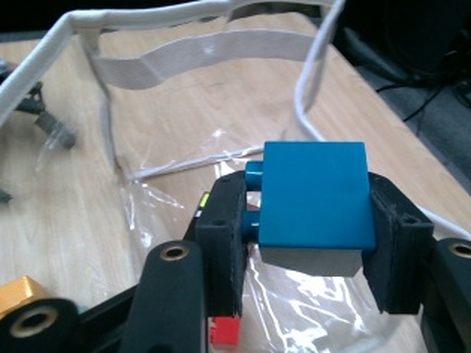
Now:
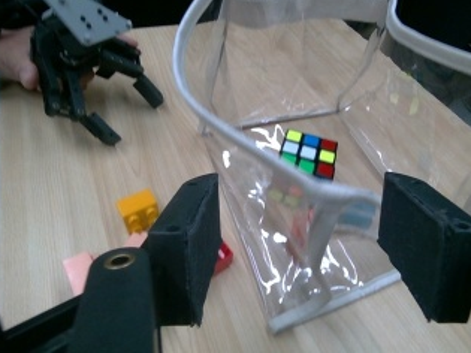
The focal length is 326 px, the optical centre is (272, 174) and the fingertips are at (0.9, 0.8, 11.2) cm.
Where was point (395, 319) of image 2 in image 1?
out of view
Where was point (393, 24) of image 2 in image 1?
[295, 107]
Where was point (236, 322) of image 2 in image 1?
out of view
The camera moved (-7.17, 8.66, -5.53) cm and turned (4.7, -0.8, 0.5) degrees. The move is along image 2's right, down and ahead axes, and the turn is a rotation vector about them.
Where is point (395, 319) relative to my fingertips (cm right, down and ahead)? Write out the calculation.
Same point in image 1: out of view, so can't triangulate
Depth ≈ 28.6 cm
Right of the camera = (x - centre x) · depth / focal length = (395 - 272) · 28.6 / 326 = 10.8 cm
Down from the camera = (y - centre y) · depth / focal length = (319 - 174) · 28.6 / 326 = 12.7 cm
Offset = (right, down, depth) - fingertips = (10.8, 12.7, 28.6) - (0.9, 0.8, 11.2) = (9.9, 11.9, 17.4) cm
If I closed now, would that point be between the fingertips? no
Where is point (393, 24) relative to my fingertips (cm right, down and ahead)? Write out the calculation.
Same point in image 1: (295, 107)
Lens distortion: small
With the camera's turn undone = (295, 107) rotated by (-4.7, 0.8, -0.5) degrees = (299, 134)
Disparity in y = 134 - 24 = 110 px
Pixels from centre = 134 - 174 = -40 px
Depth = (focal length · move down - pixels from centre · move ahead) / disparity = (326 · 8.66 - (-40) · (-5.53)) / 110 = (2823.16 - 221.2) / 110 = 2601.96 / 110 = 23.7 cm
Right of the camera ≈ 8.9 cm
Down from the camera ≈ -11.0 cm
Offset = (right, down, depth) - fingertips = (8.9, -11.0, 23.7) - (0.9, 0.8, 11.2) = (8.0, -11.8, 12.5) cm
If I closed now, would that point be between the fingertips? no
